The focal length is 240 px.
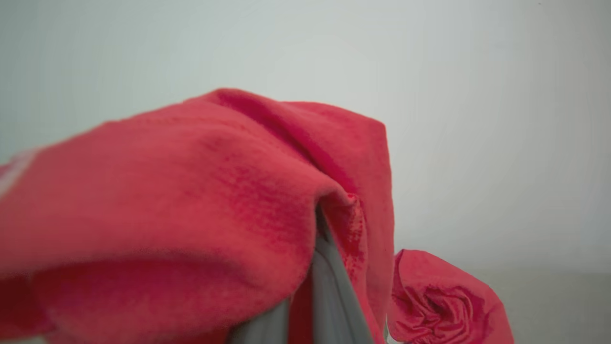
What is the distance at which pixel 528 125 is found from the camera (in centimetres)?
59.4

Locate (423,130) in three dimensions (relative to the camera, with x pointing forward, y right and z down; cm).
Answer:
(62.1, 32.2, -16.3)

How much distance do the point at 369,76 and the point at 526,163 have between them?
509 millimetres

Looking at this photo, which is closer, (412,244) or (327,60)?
(327,60)

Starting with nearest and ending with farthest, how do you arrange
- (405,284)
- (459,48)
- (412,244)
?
1. (405,284)
2. (459,48)
3. (412,244)

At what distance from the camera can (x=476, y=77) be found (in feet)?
1.878

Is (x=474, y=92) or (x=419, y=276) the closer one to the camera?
(x=419, y=276)

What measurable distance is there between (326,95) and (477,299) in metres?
0.534

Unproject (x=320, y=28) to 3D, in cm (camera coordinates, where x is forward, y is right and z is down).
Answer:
(56.7, 4.0, -40.2)

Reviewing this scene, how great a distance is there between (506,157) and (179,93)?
3.010 ft

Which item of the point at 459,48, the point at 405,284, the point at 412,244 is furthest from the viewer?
the point at 412,244

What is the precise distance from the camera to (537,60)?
0.546 m

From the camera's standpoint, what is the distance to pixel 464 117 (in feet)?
1.978

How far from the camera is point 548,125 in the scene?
1.933 ft

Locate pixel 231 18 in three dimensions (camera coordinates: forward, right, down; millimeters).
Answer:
(569, -182, -431)

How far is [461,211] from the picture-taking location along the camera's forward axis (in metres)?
0.677

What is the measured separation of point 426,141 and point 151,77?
769 mm

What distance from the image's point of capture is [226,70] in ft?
1.984

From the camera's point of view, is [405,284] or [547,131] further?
[547,131]

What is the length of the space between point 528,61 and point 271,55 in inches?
25.65

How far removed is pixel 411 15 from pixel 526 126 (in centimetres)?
42.7

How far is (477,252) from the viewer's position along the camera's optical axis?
2.332ft

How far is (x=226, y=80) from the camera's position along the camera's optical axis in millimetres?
611
